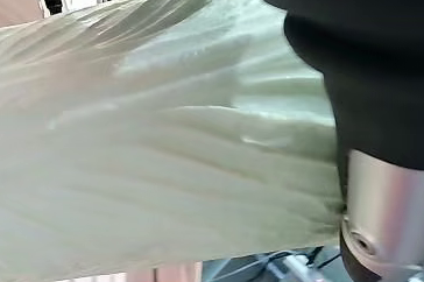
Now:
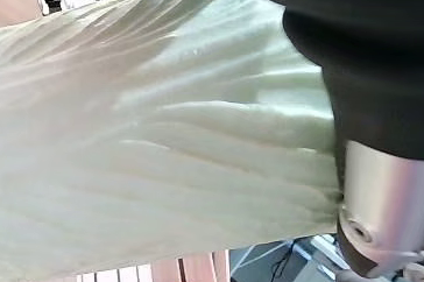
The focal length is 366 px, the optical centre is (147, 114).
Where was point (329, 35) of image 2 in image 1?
on the gripper
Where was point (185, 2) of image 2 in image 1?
moved
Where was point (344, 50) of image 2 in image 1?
on the gripper
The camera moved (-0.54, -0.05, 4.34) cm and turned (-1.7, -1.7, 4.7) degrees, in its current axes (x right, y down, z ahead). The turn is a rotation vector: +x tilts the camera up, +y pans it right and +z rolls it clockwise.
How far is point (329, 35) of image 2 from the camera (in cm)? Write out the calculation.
In image 1: it moves with the camera, so can't triangulate
Depth by eye: about 6.1 cm
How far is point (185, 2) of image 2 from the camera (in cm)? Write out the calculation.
In image 1: it moved, so can't triangulate
Depth by eye: about 9.1 cm
